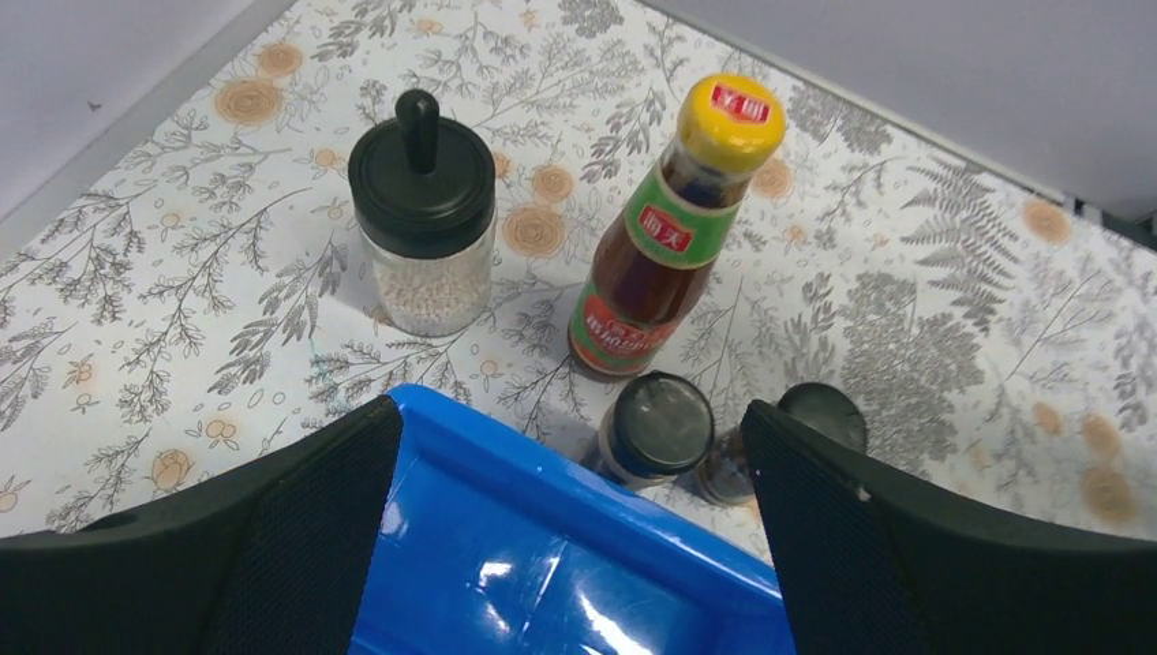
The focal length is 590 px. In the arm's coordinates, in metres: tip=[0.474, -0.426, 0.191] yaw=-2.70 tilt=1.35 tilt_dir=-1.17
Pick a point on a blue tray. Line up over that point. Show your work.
Blue tray: at (532, 562)
Going straight down, the gripper lands at: (516, 520)
Offset right in the image ≈ 0.009 m
Offset up in the image ≈ -0.020 m
Image right, in the arm's axes = (cos(yaw), sin(yaw)) = (cos(-2.70), sin(-2.70)) = (-0.904, -0.427)
Image up, in the arm's axes = (-sin(yaw), cos(yaw)) = (0.427, -0.904)
Move = offset right × image right + offset up × image up = 0.009 × (-0.904, -0.427) + (-0.020) × (0.427, -0.904) = (-0.017, 0.014) m
Target = tip + move = (0.474, -0.426) + (-0.017, 0.014) = (0.457, -0.412) m
Length of the move = √((-0.017)² + 0.014²) = 0.022 m
Already lined up (within 0.02 m)? 0.022 ≥ 0.02, so no
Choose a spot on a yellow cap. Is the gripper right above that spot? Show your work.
Yellow cap: at (733, 119)
Going straight down, the gripper lands at: (516, 520)
Offset right in the image ≈ 0.045 m
Offset up in the image ≈ 0.088 m
Image right, in the arm's axes = (cos(yaw), sin(yaw)) = (cos(-2.70), sin(-2.70)) = (-0.904, -0.427)
Image up, in the arm's axes = (-sin(yaw), cos(yaw)) = (0.427, -0.904)
Move = offset right × image right + offset up × image up = 0.045 × (-0.904, -0.427) + 0.088 × (0.427, -0.904) = (-0.003, -0.099) m
Target = tip + move = (0.474, -0.426) + (-0.003, -0.099) = (0.471, -0.525) m
Length of the move = √((-0.003)² + (-0.099)²) = 0.099 m
Lined up (within 0.02 m)? 0.099 ≥ 0.02, so no
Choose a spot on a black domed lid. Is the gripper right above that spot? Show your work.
Black domed lid: at (419, 160)
Going straight down, the gripper lands at: (516, 520)
Offset right in the image ≈ -0.056 m
Offset up in the image ≈ 0.117 m
Image right, in the arm's axes = (cos(yaw), sin(yaw)) = (cos(-2.70), sin(-2.70)) = (-0.904, -0.427)
Image up, in the arm's axes = (-sin(yaw), cos(yaw)) = (0.427, -0.904)
Move = offset right × image right + offset up × image up = -0.056 × (-0.904, -0.427) + 0.117 × (0.427, -0.904) = (0.101, -0.082) m
Target = tip + move = (0.474, -0.426) + (0.101, -0.082) = (0.575, -0.508) m
Length of the move = √(0.101² + (-0.082)²) = 0.130 m
Lined up (within 0.02 m)? 0.130 ≥ 0.02, so no
